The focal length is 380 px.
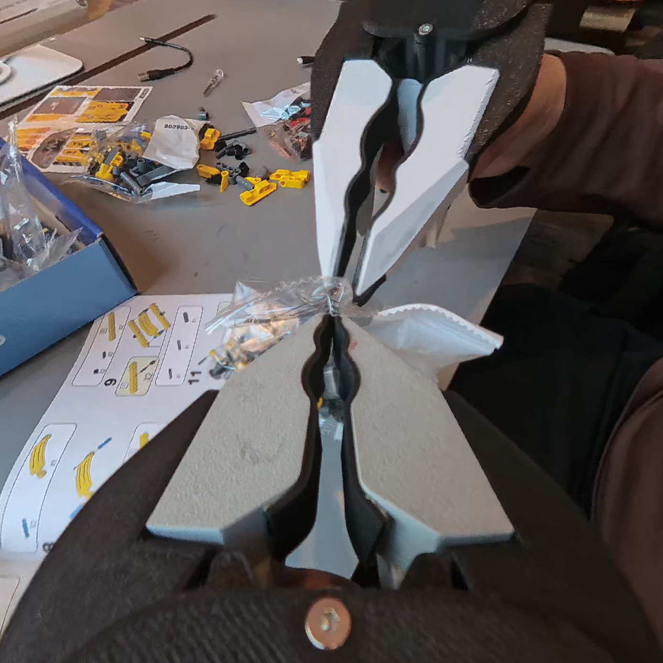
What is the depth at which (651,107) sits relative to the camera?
0.801 feet

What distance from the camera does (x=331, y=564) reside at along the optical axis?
187mm

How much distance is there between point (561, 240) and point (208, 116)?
121.3cm

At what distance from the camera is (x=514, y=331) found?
378mm

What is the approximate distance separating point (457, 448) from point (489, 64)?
0.15m

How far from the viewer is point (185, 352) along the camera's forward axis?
265mm

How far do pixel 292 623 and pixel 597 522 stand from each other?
1.029 ft

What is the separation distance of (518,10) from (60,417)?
0.984 ft

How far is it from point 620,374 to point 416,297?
0.21 m

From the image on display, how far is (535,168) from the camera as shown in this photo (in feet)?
0.83

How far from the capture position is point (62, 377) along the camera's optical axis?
0.836ft

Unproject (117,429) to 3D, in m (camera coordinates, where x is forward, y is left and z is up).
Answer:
(0.223, 0.126, -0.059)

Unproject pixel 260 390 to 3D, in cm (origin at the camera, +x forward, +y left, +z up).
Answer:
(9.5, 1.8, -1.5)

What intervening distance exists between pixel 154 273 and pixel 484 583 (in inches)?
12.50

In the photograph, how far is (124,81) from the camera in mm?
523

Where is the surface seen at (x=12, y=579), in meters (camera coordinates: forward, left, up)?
(0.177, 0.153, -0.120)

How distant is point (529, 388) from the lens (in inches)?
13.53

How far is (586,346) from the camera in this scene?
14.28 inches
